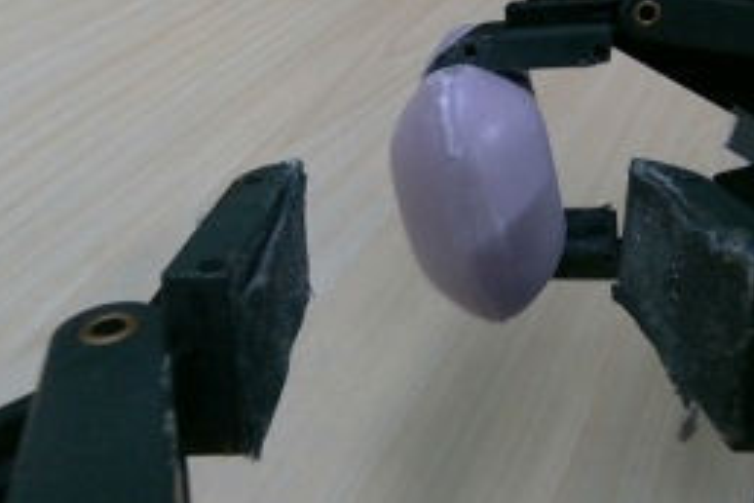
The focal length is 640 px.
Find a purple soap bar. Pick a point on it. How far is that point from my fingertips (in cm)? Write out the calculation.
Where the fingertips would meet: pixel (472, 203), depth ≈ 11.4 cm
Purple soap bar: pixel (474, 188), depth ≈ 11.6 cm
Ahead = object depth − fingertip depth = 11.6 − 11.4 = 0.2 cm
Right of the fingertips ≈ 0.1 cm
Down from the fingertips ≈ -0.2 cm
Straight-line distance = √(ahead² + right² + down²) = √(0.2² + 0.1² + (-0.2)²) = 0.3 cm
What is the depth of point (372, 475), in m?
0.23
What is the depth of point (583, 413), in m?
0.26
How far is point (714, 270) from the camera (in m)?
0.08
